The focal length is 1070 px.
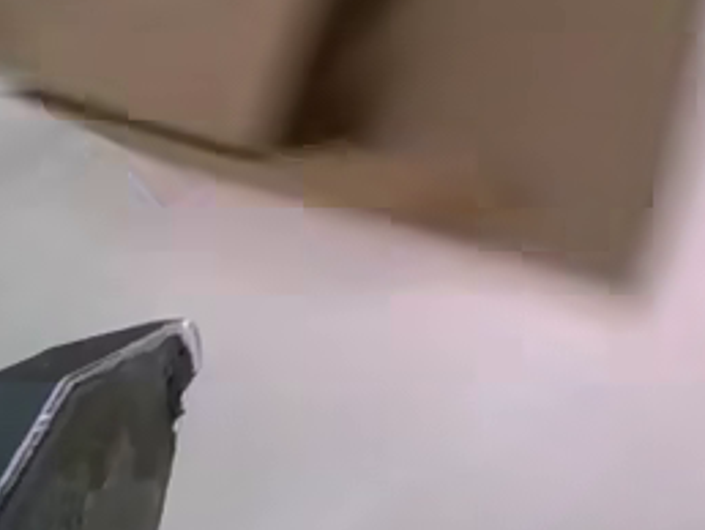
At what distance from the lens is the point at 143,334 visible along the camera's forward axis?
10.4 centimetres

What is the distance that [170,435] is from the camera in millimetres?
98

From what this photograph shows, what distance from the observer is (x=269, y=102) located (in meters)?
0.200

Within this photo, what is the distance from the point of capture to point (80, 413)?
0.258ft

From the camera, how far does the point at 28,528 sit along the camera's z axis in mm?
70

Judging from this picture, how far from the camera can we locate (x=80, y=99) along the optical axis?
0.214 m

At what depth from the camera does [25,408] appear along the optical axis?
0.076m
